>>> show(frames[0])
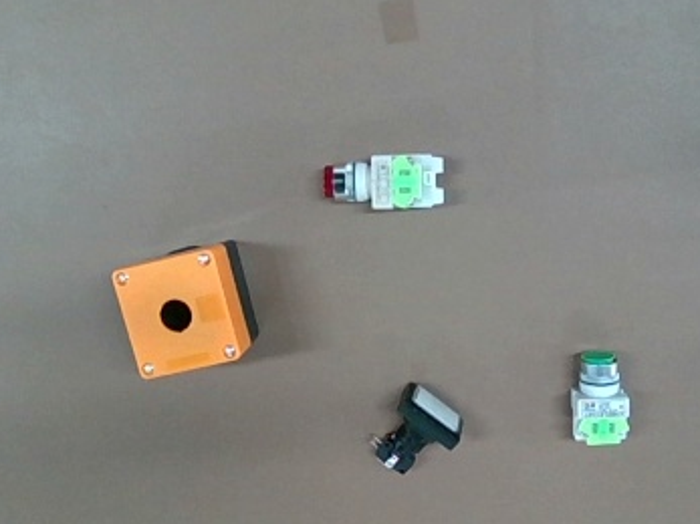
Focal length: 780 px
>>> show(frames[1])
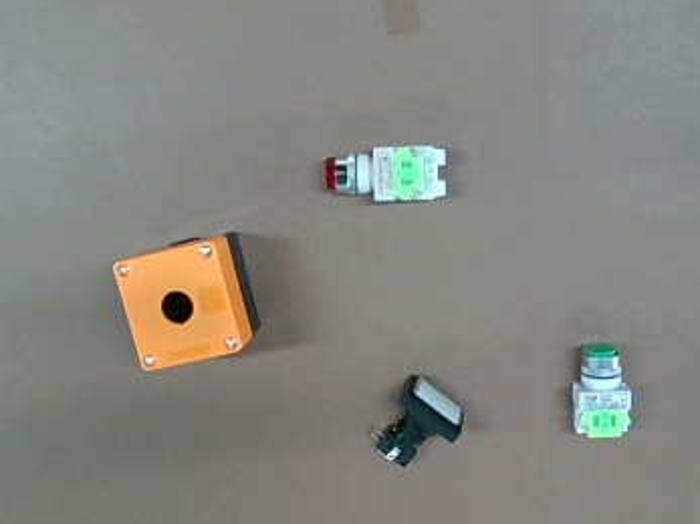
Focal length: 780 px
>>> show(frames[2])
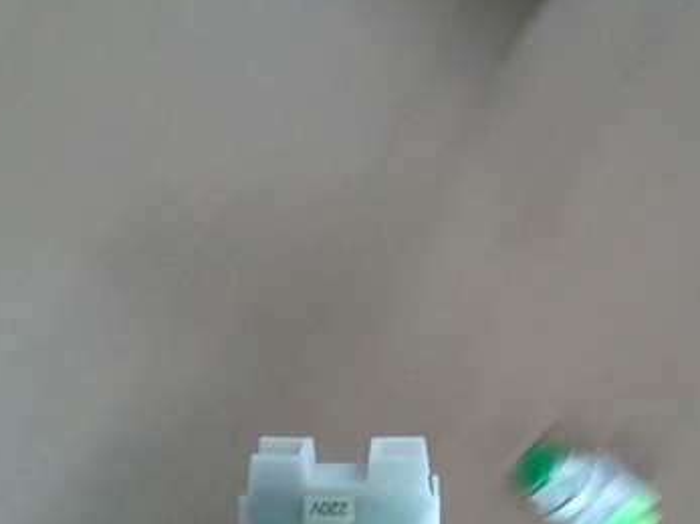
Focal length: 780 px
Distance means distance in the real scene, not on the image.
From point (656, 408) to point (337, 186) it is 0.195 metres.
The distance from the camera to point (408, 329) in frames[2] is 0.361 metres.
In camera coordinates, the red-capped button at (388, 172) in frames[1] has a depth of 0.534 metres.
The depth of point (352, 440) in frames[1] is 0.593 metres.
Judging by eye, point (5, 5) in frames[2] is 0.318 metres from the camera.
